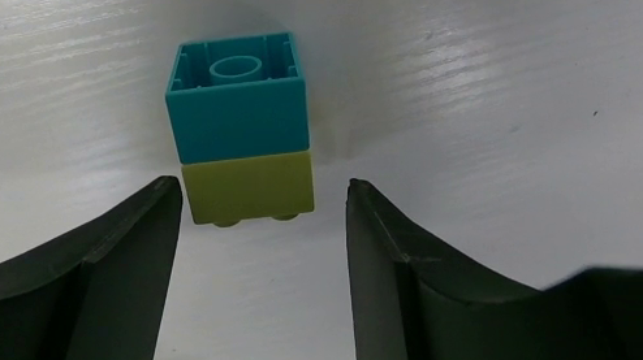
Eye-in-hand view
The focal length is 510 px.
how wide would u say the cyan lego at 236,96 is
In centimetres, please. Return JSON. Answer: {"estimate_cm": 3.1}
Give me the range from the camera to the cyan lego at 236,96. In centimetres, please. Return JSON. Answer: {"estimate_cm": 11.5}
